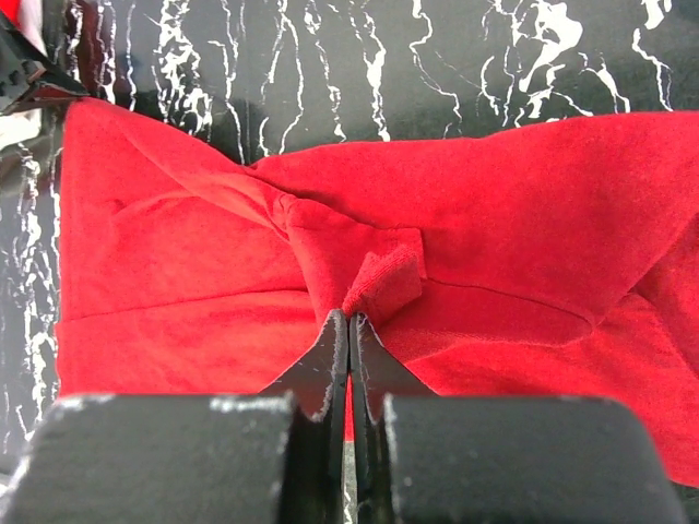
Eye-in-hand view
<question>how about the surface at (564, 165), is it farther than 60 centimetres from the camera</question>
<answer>no</answer>
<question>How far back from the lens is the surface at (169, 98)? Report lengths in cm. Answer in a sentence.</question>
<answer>The surface at (169, 98) appears at a camera distance of 42.8 centimetres.</answer>
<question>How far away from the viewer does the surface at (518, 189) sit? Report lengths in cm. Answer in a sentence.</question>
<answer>Along the camera's viewing axis, the surface at (518, 189) is 27.0 centimetres out.</answer>
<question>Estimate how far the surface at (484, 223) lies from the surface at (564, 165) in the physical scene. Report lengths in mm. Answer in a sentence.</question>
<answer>The segment joining the surface at (564, 165) and the surface at (484, 223) has a length of 58 millimetres.</answer>
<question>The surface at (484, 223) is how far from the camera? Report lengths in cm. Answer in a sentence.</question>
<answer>The surface at (484, 223) appears at a camera distance of 28.0 centimetres.</answer>
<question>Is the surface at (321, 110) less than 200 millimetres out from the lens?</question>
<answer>no</answer>
